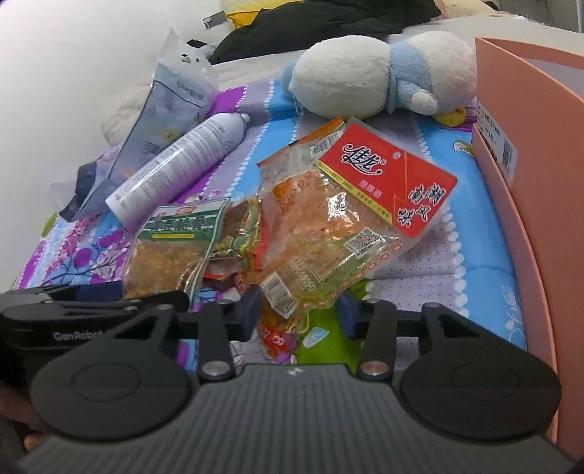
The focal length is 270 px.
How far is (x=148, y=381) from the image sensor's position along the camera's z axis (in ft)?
0.150

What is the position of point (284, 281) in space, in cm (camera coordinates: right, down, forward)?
(-0.8, 3.5, 16.9)

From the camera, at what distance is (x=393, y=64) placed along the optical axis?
9.42 inches

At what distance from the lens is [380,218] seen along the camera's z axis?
6.52 inches

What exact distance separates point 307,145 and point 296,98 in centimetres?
11.7

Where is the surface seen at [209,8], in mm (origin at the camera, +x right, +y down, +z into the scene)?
(-615, -1524, 1367)

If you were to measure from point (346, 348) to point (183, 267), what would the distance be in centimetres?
14.2

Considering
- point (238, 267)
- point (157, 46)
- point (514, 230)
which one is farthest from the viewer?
point (157, 46)

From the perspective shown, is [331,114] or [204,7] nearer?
[331,114]

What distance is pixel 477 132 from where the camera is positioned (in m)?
0.193

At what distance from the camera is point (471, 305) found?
129 millimetres

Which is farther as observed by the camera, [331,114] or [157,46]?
[157,46]

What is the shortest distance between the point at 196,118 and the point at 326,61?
20.1cm

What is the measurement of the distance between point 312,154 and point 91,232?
31.5 centimetres

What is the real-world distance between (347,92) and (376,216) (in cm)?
15.9

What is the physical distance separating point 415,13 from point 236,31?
0.488m

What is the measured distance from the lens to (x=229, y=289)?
0.634 feet

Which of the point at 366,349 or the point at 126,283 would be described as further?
the point at 126,283

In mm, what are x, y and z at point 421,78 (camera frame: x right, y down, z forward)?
(127, -151, 227)

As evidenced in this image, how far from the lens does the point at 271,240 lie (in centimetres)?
19.9

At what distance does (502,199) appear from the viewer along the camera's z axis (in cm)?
15.2

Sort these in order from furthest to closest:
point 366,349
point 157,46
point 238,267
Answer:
point 157,46
point 238,267
point 366,349

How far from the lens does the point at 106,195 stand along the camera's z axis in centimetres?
29.0
